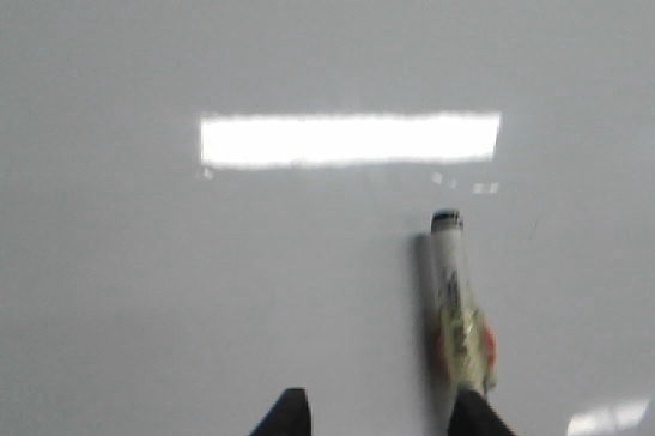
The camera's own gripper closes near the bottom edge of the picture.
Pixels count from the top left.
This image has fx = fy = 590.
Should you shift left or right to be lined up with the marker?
Right
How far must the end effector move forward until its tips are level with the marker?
14.3 centimeters
